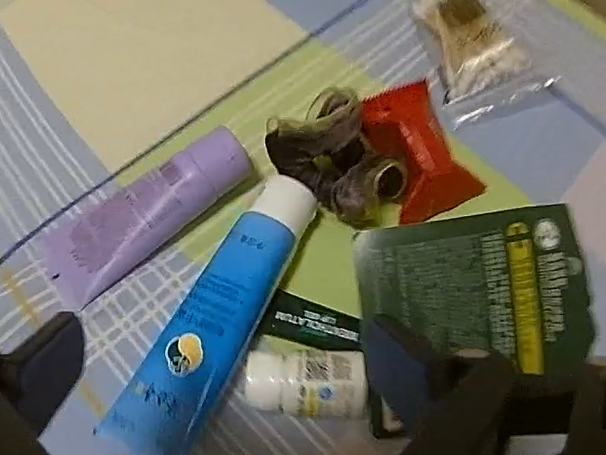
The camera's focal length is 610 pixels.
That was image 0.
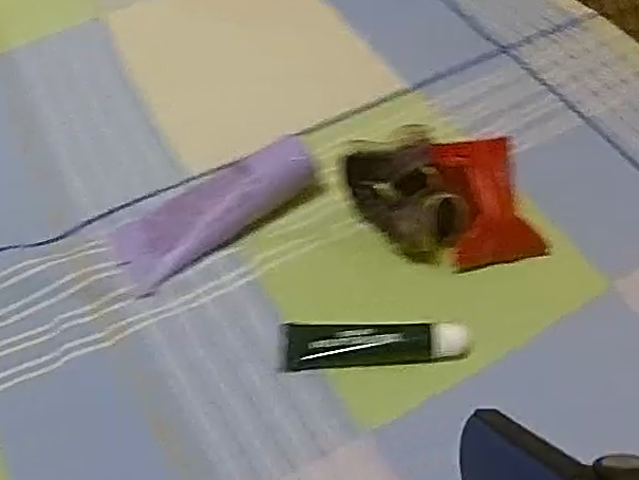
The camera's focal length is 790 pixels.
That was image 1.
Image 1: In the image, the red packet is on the right.
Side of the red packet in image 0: right.
